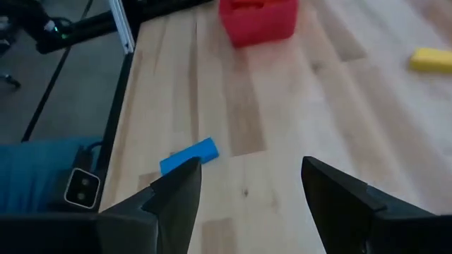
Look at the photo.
Please find the distance between the blue block at pixel column 203, row 150 and the gripper's fingertips. [inches] Just the number. Answer: 7.4
How would the gripper need to translate, in its own coordinates, for its tips to touch the yellow block at pixel column 431, row 59, in inches? Just the number. Positive means right and down and forward. Answer: 9.4, -1.4, 7.8
